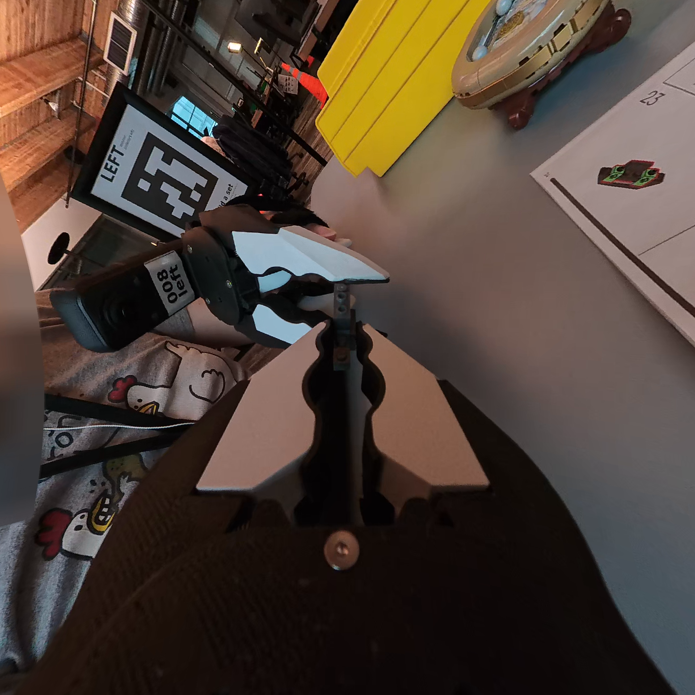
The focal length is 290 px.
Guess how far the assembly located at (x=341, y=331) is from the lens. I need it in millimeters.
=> Around 138 millimeters.
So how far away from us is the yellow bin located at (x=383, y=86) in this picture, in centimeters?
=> Somewhere near 29.2 centimeters.
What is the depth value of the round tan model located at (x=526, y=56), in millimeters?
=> Maybe 176 millimeters.
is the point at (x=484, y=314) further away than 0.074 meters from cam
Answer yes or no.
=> Yes
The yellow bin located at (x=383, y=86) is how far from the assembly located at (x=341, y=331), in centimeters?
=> It comes to 29.9 centimeters.
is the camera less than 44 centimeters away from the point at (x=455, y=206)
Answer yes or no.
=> Yes
